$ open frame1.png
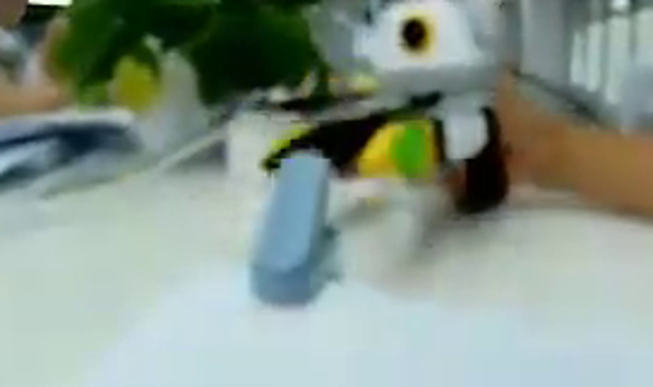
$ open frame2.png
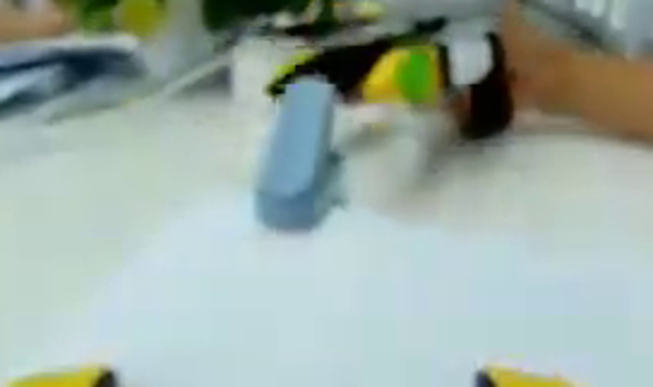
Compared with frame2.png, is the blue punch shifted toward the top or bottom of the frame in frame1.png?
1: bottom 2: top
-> 1
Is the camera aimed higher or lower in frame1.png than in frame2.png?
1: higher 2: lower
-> 1
